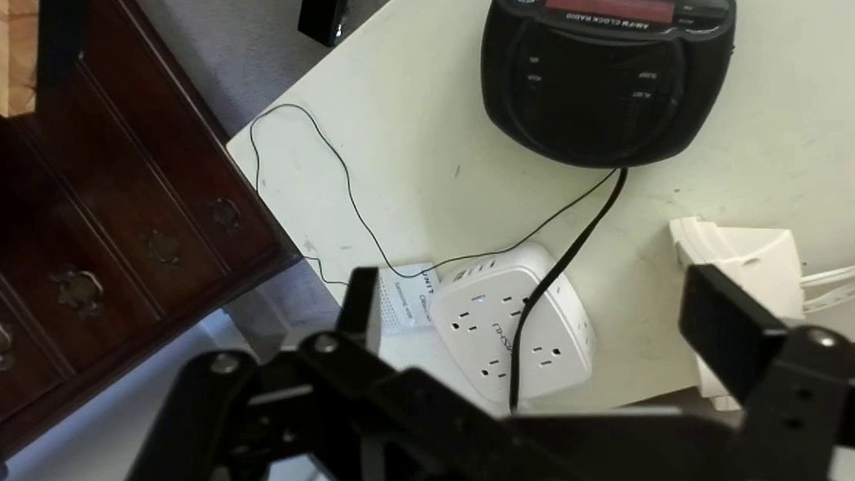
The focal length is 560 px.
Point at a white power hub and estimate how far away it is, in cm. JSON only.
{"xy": [483, 329], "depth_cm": 41.9}
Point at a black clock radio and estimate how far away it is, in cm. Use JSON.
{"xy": [602, 81], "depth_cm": 31.2}
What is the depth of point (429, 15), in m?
0.382
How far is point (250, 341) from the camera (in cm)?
165.5
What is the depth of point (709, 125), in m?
0.346
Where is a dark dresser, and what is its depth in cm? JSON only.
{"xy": [125, 242], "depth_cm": 116.7}
